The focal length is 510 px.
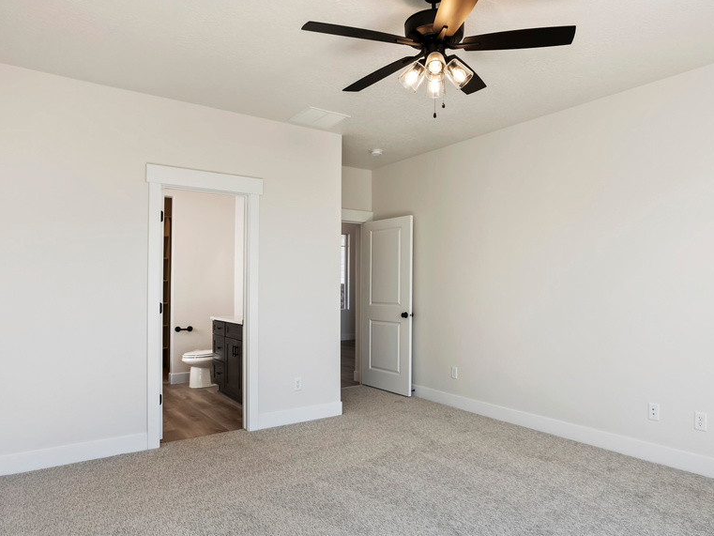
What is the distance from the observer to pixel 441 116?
4228 mm

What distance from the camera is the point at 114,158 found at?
3854 millimetres

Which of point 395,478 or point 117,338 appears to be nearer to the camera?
point 395,478

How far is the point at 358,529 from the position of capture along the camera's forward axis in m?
2.49

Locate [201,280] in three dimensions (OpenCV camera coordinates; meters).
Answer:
(-1.96, 0.16, 6.65)

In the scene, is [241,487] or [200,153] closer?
[241,487]

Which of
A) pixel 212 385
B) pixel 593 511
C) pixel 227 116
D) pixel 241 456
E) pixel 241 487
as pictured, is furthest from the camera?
pixel 212 385

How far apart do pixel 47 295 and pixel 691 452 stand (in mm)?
4395

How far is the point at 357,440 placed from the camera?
13.0 feet

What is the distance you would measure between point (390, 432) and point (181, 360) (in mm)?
3322

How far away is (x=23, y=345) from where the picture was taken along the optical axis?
351cm

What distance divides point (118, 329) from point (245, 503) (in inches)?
67.0

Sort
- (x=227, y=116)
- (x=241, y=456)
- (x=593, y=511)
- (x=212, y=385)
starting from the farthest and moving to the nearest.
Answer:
1. (x=212, y=385)
2. (x=227, y=116)
3. (x=241, y=456)
4. (x=593, y=511)

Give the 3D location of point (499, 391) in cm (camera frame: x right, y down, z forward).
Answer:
(130, 113, 449)

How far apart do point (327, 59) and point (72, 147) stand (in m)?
1.88

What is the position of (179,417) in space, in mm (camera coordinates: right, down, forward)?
(-1614, 1377, 4781)

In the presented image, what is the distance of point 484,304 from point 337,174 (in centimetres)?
186

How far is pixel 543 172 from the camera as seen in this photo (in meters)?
4.17

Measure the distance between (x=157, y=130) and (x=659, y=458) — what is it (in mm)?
4333

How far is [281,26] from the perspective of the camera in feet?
9.44

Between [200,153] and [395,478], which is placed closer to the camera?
[395,478]

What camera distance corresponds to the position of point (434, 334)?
526 cm

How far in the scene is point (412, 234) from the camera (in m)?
5.48
